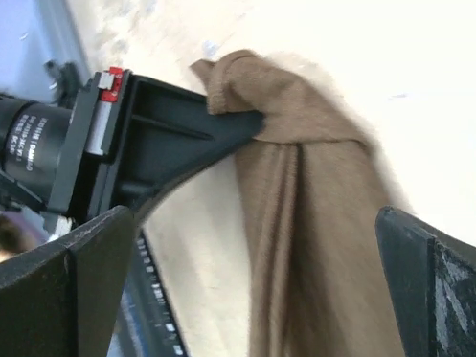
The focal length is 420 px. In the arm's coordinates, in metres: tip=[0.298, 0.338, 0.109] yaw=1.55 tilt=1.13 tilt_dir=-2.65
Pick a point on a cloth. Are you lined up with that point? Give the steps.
Cloth: at (324, 329)
Going straight down, the gripper lands at: (374, 203)
Gap right in the image ≈ -0.036 m
Gap up in the image ≈ -0.074 m
Image right, in the arm's axes = (cos(yaw), sin(yaw)) = (cos(1.55), sin(1.55)) = (0.021, 1.000)
Image up, in the arm's axes = (-sin(yaw), cos(yaw)) = (-1.000, 0.021)
Move = gap right · image right + gap up · image up = -0.036 · (0.021, 1.000) + (-0.074) · (-1.000, 0.021) = (0.073, -0.038) m
New position = tip + move = (0.298, 0.338) + (0.073, -0.038) = (0.371, 0.300) m
Distance to move = √(0.073² + (-0.038)²) = 0.082 m
Lined up (within 0.02 m)? 0.082 ≥ 0.02, so no
